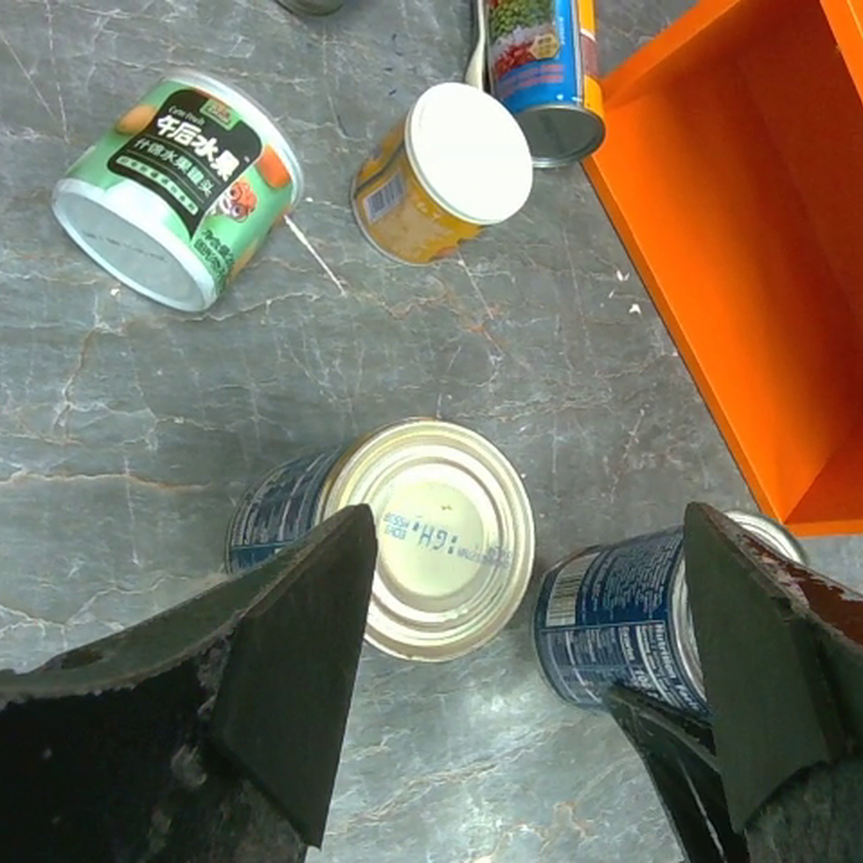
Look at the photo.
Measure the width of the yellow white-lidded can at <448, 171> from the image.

6.0 centimetres

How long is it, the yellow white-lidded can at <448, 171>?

9.4 centimetres

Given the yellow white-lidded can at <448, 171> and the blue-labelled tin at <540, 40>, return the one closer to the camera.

the yellow white-lidded can

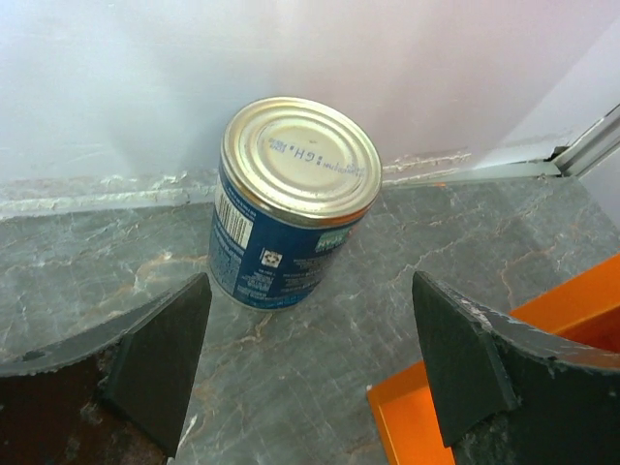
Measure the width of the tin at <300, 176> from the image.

7.7 centimetres

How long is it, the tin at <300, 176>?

13.2 centimetres

